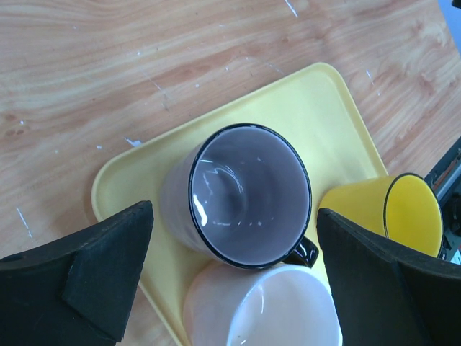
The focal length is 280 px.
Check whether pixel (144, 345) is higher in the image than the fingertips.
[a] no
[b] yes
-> [a]
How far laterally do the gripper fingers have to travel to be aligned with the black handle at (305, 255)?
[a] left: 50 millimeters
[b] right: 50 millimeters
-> [b]
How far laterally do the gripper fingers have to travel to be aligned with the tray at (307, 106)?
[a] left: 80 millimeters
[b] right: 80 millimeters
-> [b]
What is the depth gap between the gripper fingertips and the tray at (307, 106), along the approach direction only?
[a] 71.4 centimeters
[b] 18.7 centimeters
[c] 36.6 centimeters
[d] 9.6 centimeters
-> [b]
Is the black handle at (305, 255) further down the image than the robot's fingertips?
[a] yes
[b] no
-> [a]
